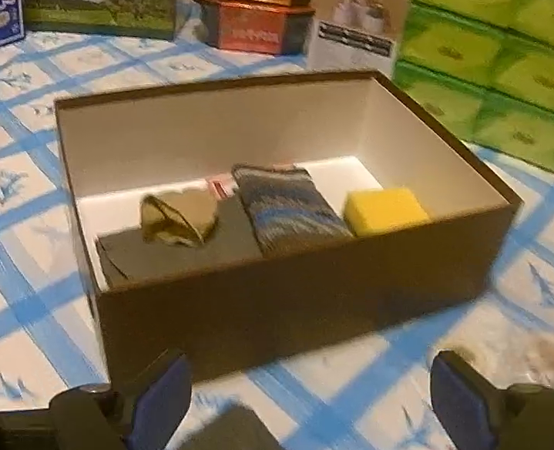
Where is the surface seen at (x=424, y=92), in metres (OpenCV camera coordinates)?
(0.195, -0.176, 0.733)

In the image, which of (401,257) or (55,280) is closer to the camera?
(401,257)

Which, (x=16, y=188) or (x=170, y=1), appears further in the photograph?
(x=170, y=1)

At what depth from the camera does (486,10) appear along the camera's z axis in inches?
25.51

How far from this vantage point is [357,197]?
0.55 meters

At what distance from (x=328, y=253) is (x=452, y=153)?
8.16 inches

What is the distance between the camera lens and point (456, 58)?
694mm

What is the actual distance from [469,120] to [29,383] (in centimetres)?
60.9

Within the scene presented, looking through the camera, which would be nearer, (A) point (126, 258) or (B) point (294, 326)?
(B) point (294, 326)

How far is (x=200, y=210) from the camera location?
509 millimetres

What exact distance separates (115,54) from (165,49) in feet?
0.25

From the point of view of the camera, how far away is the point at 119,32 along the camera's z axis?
878 millimetres

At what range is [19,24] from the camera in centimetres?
83.2

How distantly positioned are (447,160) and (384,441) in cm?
26.9

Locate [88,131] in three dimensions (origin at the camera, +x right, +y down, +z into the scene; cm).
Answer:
(-17.5, -8.6, 50.9)

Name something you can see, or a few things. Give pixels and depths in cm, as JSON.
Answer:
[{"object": "dark cloth", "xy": [167, 253], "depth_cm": 49.5}, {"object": "white box", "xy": [364, 10], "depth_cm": 74.3}, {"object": "striped grey-blue sock", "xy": [287, 206], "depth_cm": 52.4}, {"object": "brown open box", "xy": [298, 307], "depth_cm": 40.0}, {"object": "yellow sponge", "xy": [384, 210], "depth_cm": 54.2}]

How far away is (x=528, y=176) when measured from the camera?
2.218 feet

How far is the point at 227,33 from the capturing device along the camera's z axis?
863 mm
